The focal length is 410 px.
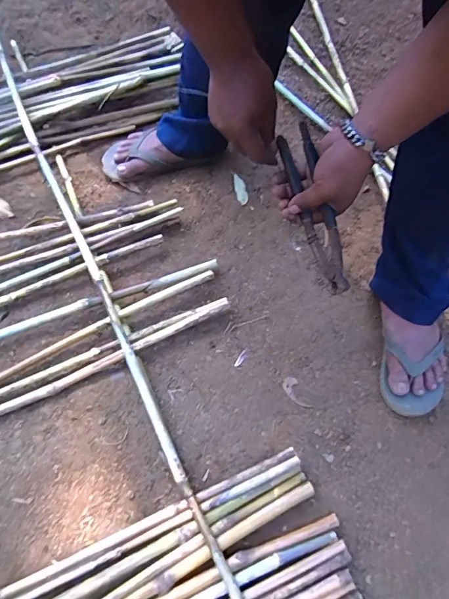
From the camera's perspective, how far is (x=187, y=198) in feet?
2.91

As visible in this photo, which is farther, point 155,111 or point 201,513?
point 155,111

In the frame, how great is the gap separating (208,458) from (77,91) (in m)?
0.82

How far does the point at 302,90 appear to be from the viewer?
1.04m

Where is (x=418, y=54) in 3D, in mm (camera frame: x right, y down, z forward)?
(191, -241, 408)

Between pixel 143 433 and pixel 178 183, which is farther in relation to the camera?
pixel 178 183

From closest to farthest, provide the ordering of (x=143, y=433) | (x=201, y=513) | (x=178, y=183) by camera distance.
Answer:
(x=201, y=513)
(x=143, y=433)
(x=178, y=183)

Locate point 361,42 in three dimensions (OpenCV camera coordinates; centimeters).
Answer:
(37.0, -69.5, 112.2)

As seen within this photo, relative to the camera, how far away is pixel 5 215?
0.85 meters

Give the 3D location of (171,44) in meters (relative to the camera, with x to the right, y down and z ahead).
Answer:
(-0.135, -0.648, 1.057)

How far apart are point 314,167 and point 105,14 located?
3.288 feet

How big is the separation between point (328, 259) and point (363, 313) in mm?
302

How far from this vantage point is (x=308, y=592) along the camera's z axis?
0.57m

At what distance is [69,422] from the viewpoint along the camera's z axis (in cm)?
68.0

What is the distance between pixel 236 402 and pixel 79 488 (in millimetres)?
279

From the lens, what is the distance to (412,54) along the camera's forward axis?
413mm

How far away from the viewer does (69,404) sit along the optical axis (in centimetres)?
69.0

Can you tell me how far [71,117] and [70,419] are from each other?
64.5 centimetres

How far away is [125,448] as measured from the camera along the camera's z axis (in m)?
0.67

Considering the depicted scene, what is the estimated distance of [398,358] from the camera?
0.72 m

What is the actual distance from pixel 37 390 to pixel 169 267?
12.58 inches

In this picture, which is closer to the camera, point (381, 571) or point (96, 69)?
point (381, 571)

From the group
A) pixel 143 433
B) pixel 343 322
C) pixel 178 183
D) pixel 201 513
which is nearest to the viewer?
pixel 201 513
